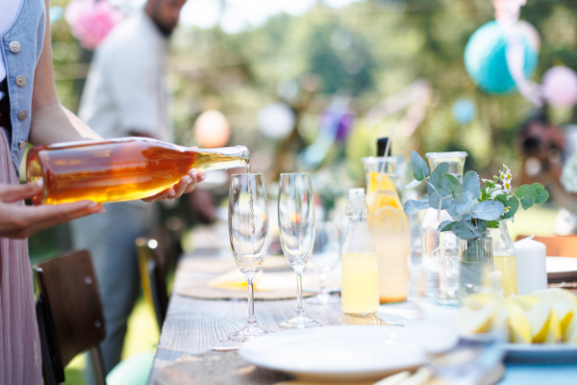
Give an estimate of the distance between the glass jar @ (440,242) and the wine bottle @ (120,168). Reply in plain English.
Around 51 cm, point to point.
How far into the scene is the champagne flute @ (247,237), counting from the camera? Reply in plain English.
125 cm, roughly.
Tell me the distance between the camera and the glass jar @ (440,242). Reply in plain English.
It's 137 cm away.
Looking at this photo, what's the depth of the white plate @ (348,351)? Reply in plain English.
Maybe 108 cm.
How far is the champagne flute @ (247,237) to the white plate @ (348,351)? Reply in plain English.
Looks like 26 cm.
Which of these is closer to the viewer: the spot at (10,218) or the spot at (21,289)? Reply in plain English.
That would be the spot at (10,218).
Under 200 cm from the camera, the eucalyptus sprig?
yes
